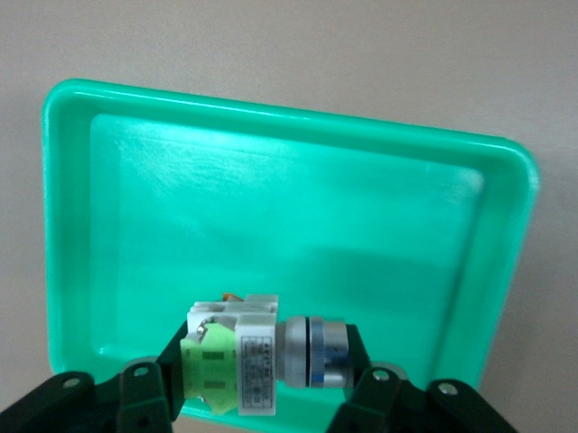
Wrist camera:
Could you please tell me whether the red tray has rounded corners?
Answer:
The tray is green rather than red, and its visible corners are rounded.
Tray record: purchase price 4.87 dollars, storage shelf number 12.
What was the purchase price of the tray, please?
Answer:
4.87 dollars
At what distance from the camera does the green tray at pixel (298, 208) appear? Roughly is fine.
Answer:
about 26 cm
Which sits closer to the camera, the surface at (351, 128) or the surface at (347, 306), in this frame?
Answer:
the surface at (351, 128)
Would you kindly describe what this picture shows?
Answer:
A black gripper holds a switch-like part with a pale green side, a white body and a silvery cylindrical end over a green tray on a plain greyish surface.
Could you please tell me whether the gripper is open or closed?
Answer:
Closed on an object
